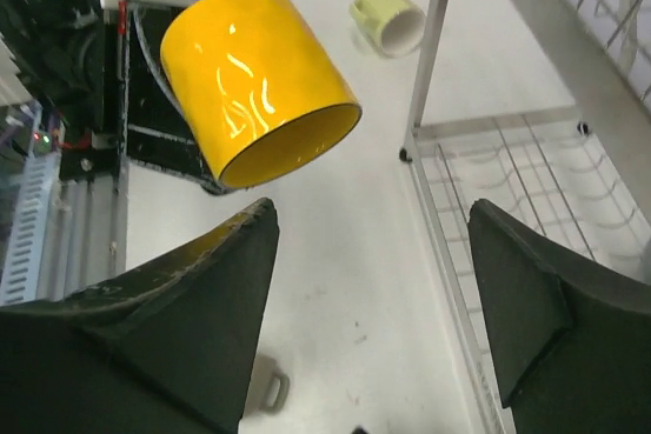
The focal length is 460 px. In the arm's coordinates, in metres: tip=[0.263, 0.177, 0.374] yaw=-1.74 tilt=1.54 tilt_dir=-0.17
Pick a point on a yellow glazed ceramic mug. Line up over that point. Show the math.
Yellow glazed ceramic mug: at (265, 99)
Going straight down, the gripper lands at: (363, 402)
Offset right in the image ~ -0.051 m
Offset up in the image ~ 0.071 m
Image right, in the arm's axes = (cos(yaw), sin(yaw)) = (cos(-1.74), sin(-1.74)) = (-0.168, -0.986)
Image up, in the arm's axes = (-sin(yaw), cos(yaw)) = (0.986, -0.168)
Move = offset right * image right + offset up * image up = -0.051 * (-0.168, -0.986) + 0.071 * (0.986, -0.168) = (0.079, 0.038) m
New position = tip + move = (0.263, 0.177) + (0.079, 0.038) = (0.342, 0.215) m
Distance to move = sqrt(0.079**2 + 0.038**2) = 0.088 m
Lined up before the move (within 0.02 m)? 0.088 >= 0.02, so no
